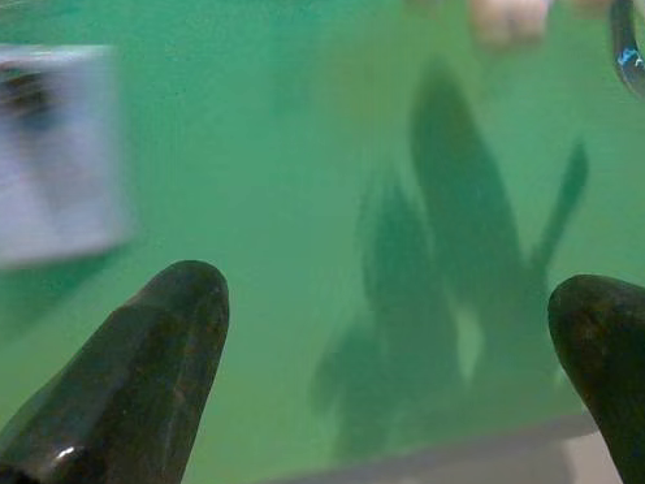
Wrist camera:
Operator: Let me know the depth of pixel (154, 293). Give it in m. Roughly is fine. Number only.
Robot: 0.08
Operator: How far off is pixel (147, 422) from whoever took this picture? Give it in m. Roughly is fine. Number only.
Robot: 0.07
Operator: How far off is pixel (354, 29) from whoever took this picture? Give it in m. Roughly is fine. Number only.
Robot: 0.24
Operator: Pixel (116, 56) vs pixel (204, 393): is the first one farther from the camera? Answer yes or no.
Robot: Yes.
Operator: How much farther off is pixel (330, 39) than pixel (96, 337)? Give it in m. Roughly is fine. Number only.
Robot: 0.17
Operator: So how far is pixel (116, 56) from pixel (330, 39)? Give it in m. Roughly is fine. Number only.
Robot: 0.09
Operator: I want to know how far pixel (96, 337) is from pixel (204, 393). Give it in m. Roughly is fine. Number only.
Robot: 0.02
